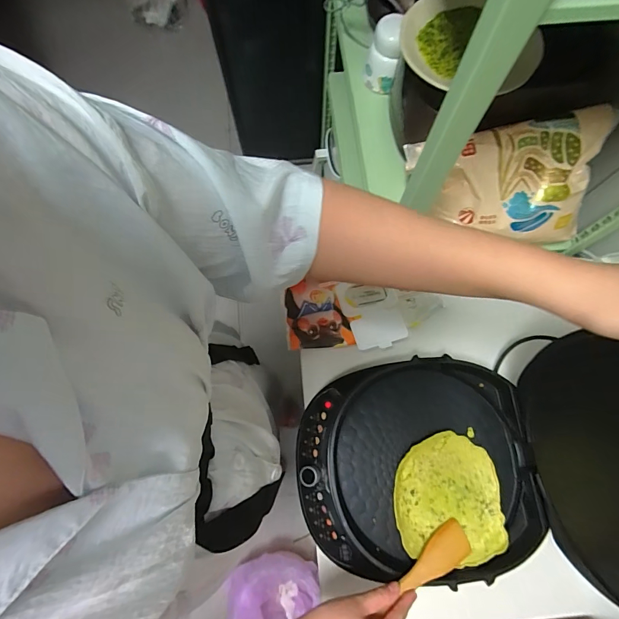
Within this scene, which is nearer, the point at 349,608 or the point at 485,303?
the point at 349,608

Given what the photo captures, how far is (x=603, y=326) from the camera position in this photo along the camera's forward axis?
8.97 inches

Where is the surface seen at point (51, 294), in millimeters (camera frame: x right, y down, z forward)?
(-125, -7, 175)

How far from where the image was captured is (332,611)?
39.3cm

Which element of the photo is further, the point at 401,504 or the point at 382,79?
the point at 382,79

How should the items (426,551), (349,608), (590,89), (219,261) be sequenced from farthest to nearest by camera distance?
(590,89) → (426,551) → (349,608) → (219,261)

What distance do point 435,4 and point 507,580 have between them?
0.874 m

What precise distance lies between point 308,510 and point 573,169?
646 mm

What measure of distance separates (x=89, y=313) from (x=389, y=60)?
75.0 cm

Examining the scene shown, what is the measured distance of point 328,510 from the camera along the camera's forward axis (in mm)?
490

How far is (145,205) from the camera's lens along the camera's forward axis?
0.711 ft

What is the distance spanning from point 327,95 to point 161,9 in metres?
1.023

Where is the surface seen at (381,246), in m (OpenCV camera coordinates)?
(0.060, -0.052, 0.295)

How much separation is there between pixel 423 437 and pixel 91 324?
47.5cm

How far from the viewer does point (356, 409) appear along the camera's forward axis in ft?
1.809

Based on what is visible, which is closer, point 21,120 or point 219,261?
point 21,120

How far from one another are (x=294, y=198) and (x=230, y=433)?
23.2cm

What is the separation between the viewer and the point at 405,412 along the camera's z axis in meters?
0.540

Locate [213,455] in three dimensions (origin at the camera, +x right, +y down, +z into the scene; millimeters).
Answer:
(-88, 134, 331)

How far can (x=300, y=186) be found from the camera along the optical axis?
0.976 feet

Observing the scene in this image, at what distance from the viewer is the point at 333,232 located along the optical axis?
0.305m

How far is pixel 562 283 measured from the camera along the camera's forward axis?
241 mm

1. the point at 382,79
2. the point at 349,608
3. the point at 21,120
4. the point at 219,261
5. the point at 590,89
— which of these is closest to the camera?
the point at 21,120
